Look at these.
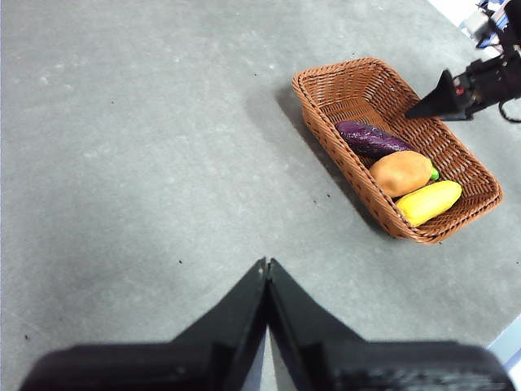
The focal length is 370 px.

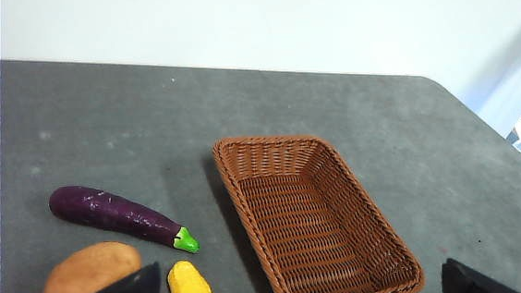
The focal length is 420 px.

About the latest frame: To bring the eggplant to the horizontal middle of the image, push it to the right.
